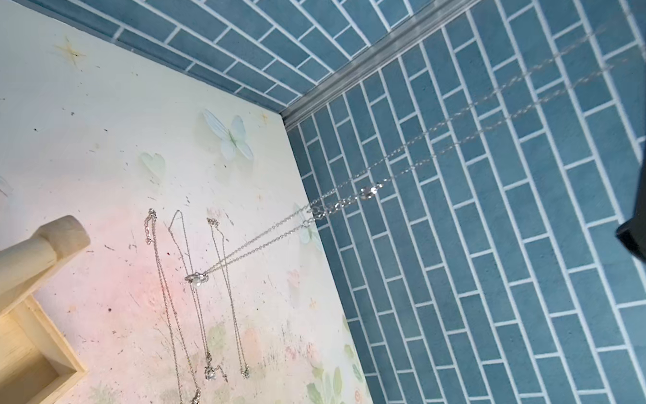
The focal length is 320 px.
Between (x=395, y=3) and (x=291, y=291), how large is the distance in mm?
477

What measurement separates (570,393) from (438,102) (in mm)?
528

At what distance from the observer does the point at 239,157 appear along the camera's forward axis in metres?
0.547

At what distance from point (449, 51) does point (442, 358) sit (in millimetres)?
548

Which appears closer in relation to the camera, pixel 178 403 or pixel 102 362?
pixel 102 362

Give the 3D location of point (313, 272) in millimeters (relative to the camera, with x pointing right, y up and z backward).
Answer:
(-23, -136, -635)

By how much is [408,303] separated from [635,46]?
49.6 centimetres

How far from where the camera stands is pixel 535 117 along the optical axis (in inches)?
24.26

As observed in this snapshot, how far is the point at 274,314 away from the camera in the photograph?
18.96 inches

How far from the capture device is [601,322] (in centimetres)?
57.1

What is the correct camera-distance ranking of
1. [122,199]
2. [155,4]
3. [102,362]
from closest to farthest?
[102,362], [122,199], [155,4]

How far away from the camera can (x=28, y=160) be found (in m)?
0.258

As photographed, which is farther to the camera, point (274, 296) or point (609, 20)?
point (609, 20)

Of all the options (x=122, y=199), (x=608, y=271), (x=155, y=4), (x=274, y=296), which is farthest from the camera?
(x=608, y=271)

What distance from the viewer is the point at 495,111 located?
25.13 inches

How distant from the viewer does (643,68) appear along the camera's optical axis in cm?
57.2

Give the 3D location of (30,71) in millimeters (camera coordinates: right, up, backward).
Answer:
(-283, 119, -292)

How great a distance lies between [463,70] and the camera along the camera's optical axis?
2.162ft

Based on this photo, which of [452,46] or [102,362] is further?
[452,46]

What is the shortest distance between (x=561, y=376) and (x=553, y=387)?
23 millimetres

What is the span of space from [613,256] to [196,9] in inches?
27.78

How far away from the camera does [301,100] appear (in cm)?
75.9

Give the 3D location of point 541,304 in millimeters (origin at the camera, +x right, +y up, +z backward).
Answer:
(370, -171, -603)
